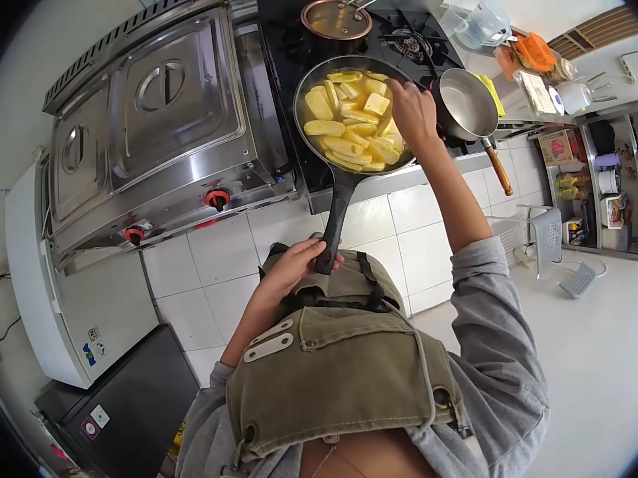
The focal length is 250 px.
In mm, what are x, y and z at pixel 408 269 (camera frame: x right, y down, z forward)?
(541, 190, 1408)

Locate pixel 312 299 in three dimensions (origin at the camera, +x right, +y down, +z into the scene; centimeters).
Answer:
(-1.3, 10.8, 42.7)

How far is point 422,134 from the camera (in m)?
0.329

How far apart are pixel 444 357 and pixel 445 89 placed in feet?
2.145

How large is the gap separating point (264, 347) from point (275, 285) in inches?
5.39

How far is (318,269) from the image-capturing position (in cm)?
42.3

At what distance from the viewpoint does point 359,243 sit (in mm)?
1395

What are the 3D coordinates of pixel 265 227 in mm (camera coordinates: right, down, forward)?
(-304, -64, 1367)

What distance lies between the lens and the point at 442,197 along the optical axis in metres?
0.337

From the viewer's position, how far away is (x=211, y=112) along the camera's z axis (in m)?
0.310

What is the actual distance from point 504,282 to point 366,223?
1137 millimetres

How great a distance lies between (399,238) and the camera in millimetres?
1395

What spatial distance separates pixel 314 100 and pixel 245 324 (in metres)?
0.458

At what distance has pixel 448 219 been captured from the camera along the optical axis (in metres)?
0.342

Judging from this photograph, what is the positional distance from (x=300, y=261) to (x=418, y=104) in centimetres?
31.4

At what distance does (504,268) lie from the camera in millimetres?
273

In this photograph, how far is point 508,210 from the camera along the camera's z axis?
1427mm
